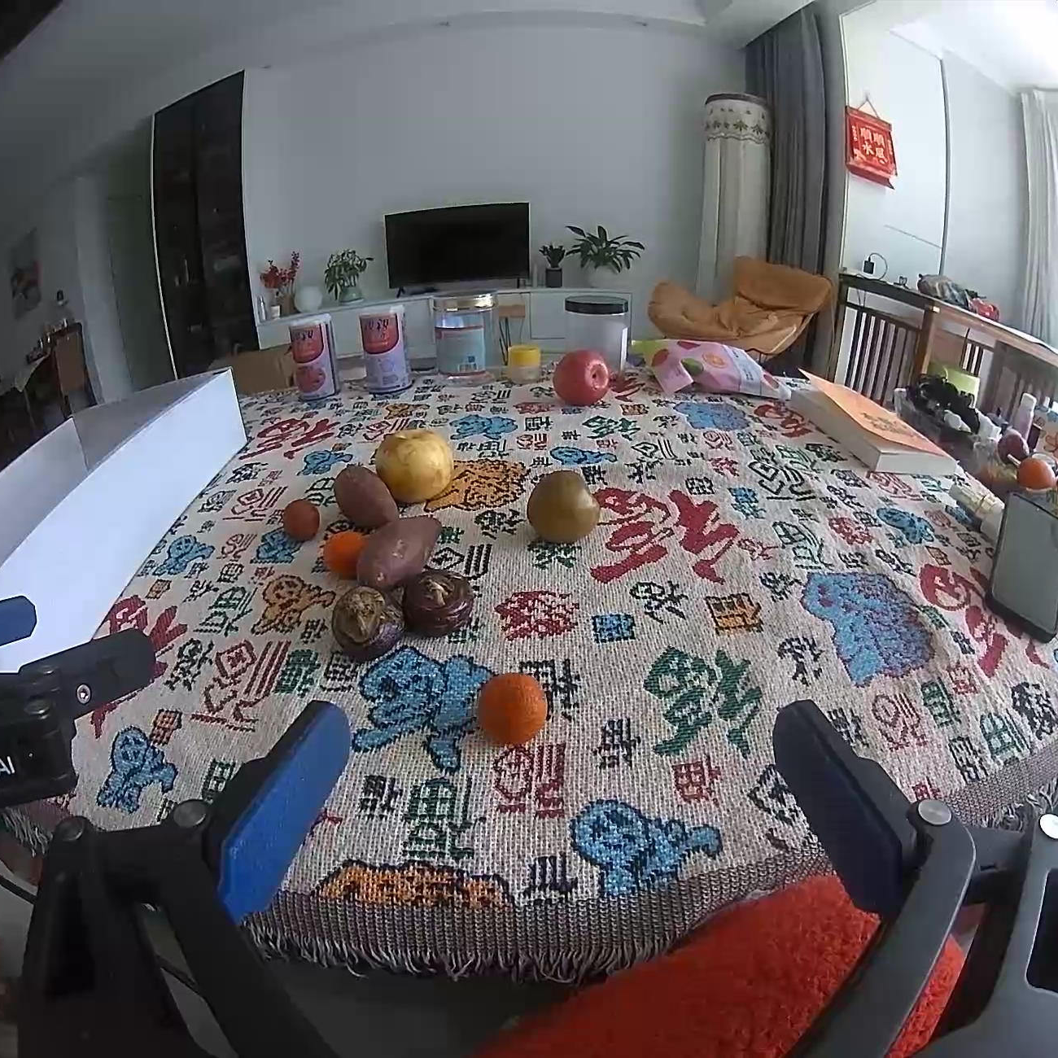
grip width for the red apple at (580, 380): 66 mm.
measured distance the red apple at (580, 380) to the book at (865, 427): 334 mm.
